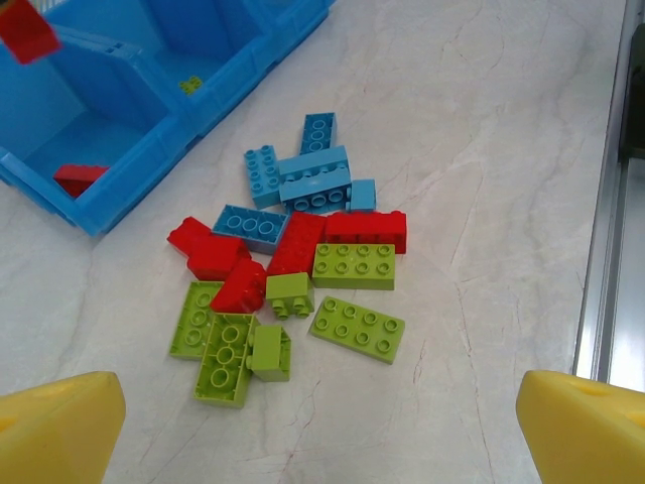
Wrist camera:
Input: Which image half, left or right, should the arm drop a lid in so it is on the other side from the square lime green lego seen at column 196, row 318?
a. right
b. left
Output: a. right
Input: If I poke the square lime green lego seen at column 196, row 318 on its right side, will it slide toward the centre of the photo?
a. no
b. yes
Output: a. no
